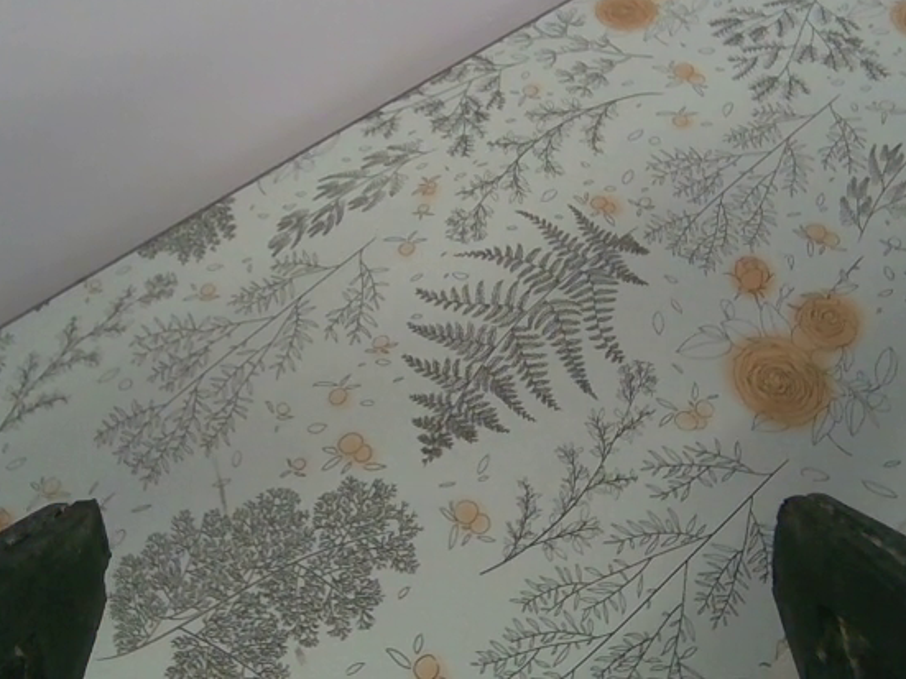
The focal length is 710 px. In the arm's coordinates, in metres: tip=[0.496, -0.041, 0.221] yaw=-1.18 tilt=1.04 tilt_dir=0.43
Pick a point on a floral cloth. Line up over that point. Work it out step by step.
Floral cloth: at (673, 277)
Spot straight below the gripper: below the picture
Offset right in the picture ≈ 0.103 m
Offset up in the picture ≈ 0.177 m
Picture right, in the arm's axes = (cos(yaw), sin(yaw)) = (cos(-1.18), sin(-1.18)) = (0.381, -0.925)
Picture up, in the arm's axes = (-sin(yaw), cos(yaw)) = (0.925, 0.381)
Move = offset right × picture right + offset up × picture up = 0.103 × (0.381, -0.925) + 0.177 × (0.925, 0.381) = (0.203, -0.028) m
Goal = tip + move = (0.496, -0.041) + (0.203, -0.028) = (0.699, -0.069) m
Distance to move = √(0.203² + (-0.028)²) = 0.205 m
Lined up before the move (within 0.02 m)? 0.205 ≥ 0.02, so no
